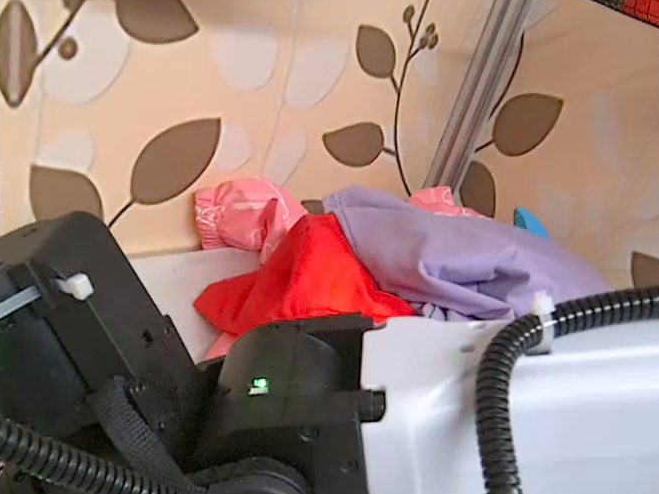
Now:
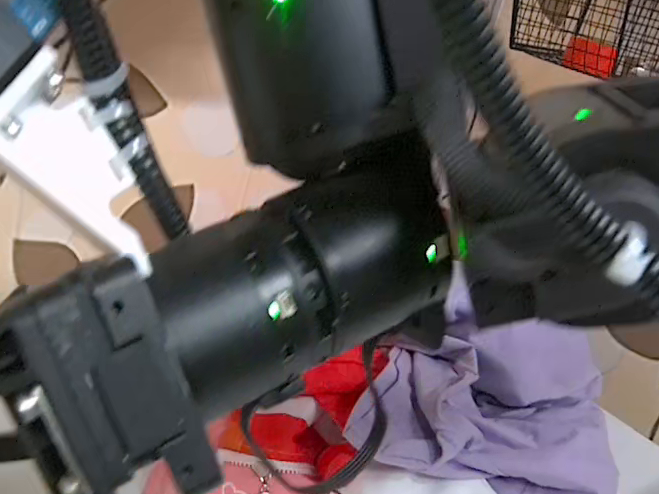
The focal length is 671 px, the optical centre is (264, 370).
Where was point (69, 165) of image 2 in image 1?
moved
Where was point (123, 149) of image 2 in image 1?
moved
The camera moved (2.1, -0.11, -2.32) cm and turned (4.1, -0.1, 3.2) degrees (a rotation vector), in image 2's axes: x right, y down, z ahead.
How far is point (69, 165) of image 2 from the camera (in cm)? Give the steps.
Same point in image 1: it moved, so can't triangulate
Depth by eye: about 20.0 cm
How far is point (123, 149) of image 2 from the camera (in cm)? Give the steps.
Same point in image 1: it moved, so can't triangulate
Depth by eye: about 20.6 cm
